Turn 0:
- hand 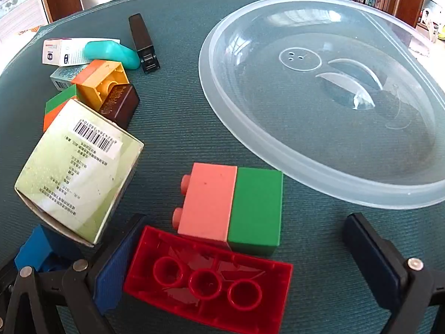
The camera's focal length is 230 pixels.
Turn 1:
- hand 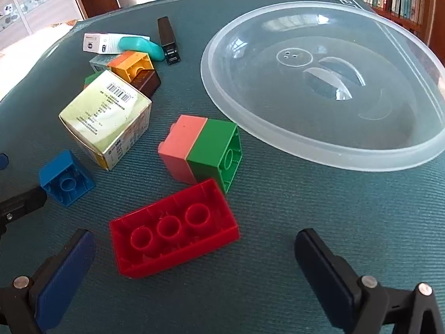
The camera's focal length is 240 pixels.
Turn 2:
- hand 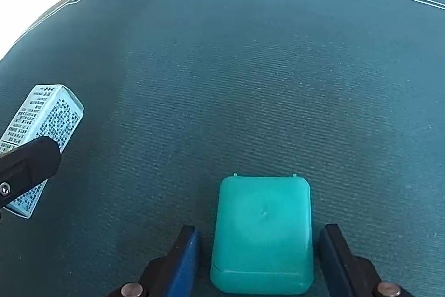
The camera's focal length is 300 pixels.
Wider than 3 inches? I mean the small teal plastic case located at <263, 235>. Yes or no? No
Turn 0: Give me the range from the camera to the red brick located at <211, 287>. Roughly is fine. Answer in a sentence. The picture puts the red brick located at <211, 287> at a depth of 3 inches.
